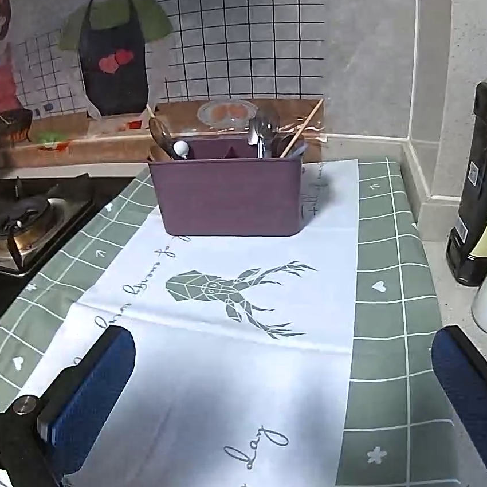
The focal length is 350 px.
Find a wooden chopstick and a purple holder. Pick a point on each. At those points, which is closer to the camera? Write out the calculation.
Wooden chopstick: pixel (318, 106), depth: about 56.2 cm
Purple holder: pixel (222, 191), depth: about 41.1 cm
Depths: 41.1 < 56.2
Answer: purple holder
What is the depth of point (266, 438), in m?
0.228
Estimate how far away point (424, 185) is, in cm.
43.3
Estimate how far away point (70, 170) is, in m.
0.671
